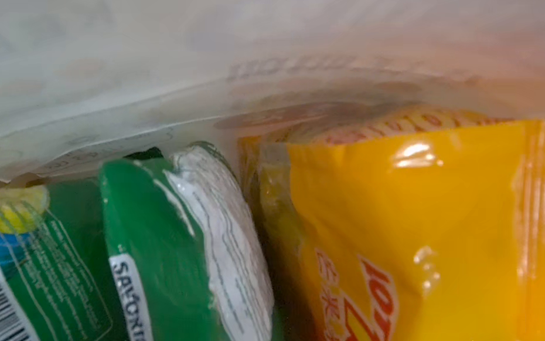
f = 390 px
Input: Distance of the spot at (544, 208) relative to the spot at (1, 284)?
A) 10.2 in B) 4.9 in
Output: B) 4.9 in
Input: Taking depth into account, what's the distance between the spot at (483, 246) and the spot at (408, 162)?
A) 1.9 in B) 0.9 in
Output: B) 0.9 in
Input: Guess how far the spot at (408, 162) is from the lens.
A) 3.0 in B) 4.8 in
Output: A) 3.0 in
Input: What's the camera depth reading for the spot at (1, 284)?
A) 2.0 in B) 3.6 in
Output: B) 3.6 in
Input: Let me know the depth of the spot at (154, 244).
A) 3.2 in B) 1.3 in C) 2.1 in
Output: A) 3.2 in
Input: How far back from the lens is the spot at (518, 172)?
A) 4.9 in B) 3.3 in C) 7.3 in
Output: B) 3.3 in
